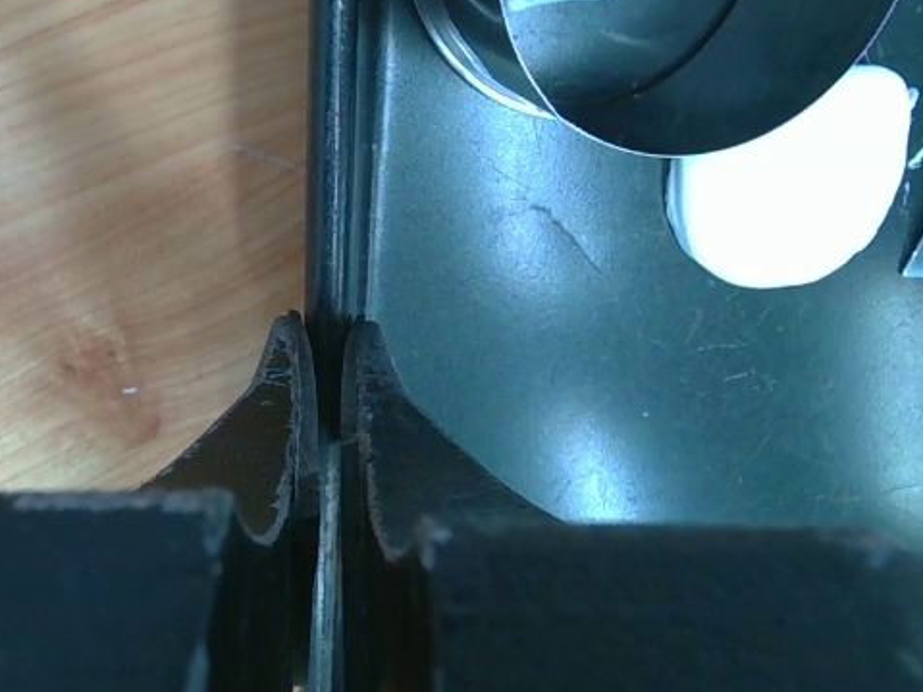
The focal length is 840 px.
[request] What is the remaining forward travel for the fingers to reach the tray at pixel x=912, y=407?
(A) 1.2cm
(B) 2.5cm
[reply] (A) 1.2cm
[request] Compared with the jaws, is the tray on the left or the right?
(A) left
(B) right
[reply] (B) right
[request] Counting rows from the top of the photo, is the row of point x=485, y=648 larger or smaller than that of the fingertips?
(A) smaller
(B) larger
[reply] (B) larger
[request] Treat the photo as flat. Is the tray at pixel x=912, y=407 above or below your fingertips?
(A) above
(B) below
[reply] (B) below
